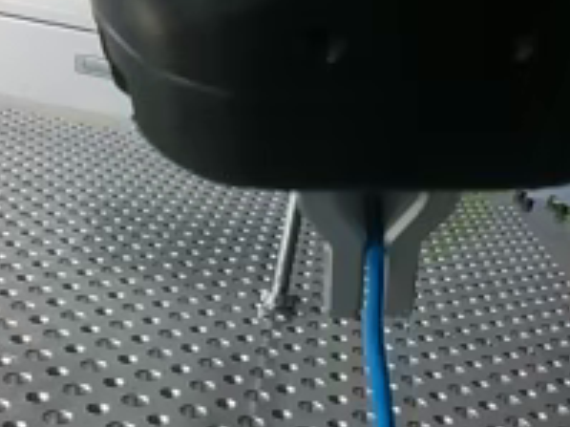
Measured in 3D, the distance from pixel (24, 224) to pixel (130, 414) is 20 cm.
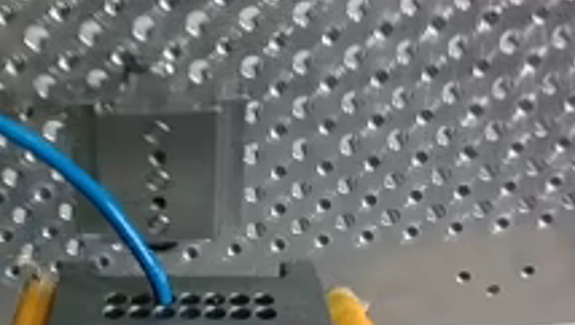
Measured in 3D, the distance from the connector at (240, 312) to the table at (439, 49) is 22 cm.
